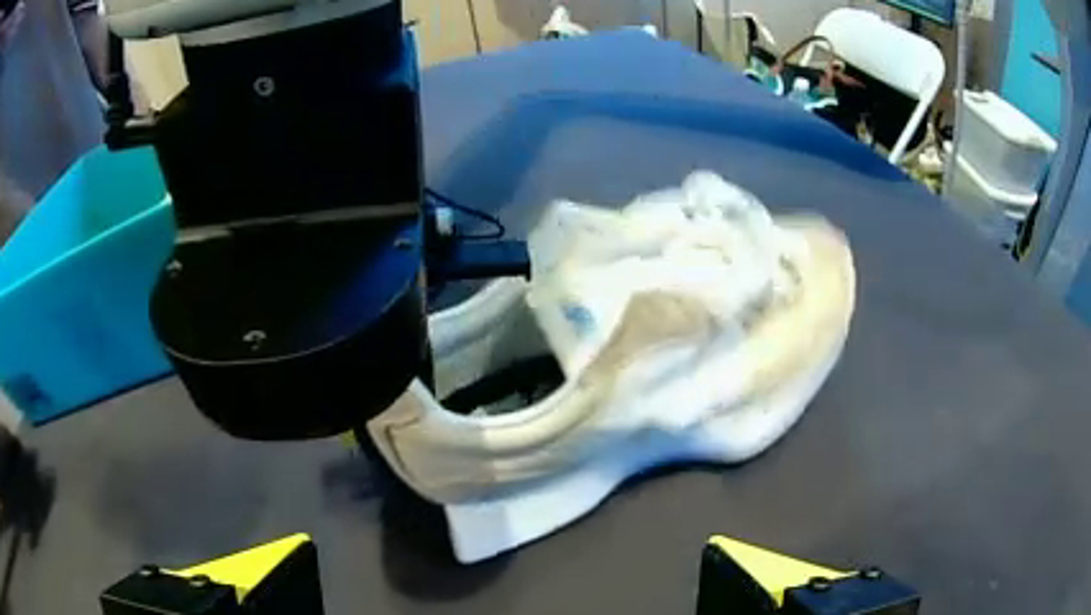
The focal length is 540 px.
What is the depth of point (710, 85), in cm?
66.4
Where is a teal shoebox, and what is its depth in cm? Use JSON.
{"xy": [52, 321], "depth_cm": 32.0}
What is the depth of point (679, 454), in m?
0.261
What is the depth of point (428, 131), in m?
0.652
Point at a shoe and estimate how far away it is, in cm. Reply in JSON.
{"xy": [690, 313], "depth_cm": 22.6}
